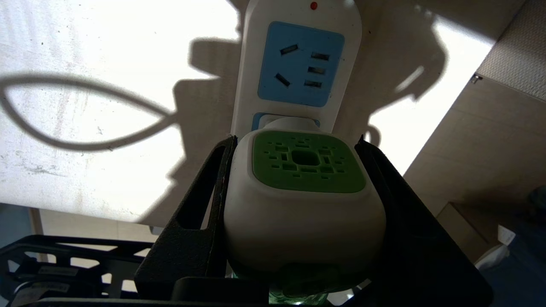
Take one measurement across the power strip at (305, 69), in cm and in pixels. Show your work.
Real span ≈ 4.6 cm
Opposite edges: (240, 62), (349, 75)
Span in the image = √((349 − 240)² + (75 − 62)²) = 110 px
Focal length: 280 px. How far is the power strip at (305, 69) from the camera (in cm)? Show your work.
Depth = focal length × real span ÷ span in the image = 280 × 4.6 ÷ 110 = 11.7 cm
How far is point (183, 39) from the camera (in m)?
0.147
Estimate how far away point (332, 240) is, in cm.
7.1
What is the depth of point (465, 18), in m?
0.144
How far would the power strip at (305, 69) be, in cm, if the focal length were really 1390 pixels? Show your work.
Depth = focal length × real span ÷ span in the image = 1390 × 4.6 ÷ 110 = 58.1 cm
